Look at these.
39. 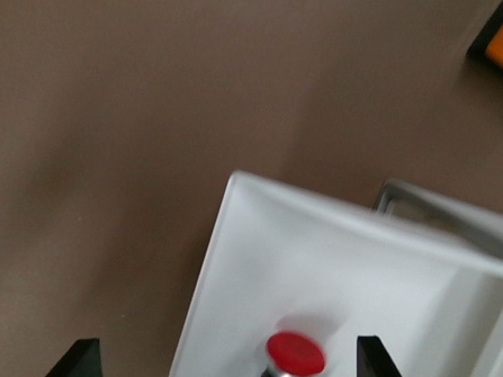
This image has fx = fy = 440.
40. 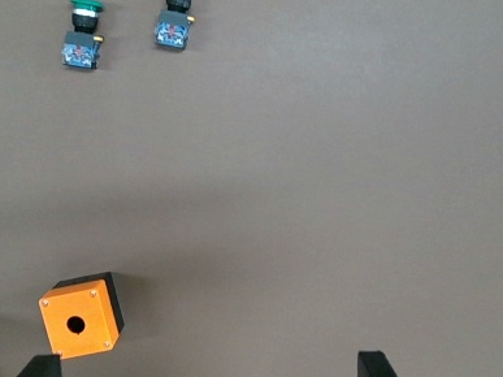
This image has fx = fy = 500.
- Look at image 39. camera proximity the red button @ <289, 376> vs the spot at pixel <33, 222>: The red button @ <289, 376>.
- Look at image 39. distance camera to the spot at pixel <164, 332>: 18.0 in.
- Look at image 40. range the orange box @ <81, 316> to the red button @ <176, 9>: 14.8 in.
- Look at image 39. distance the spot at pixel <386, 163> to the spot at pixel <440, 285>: 6.3 in.
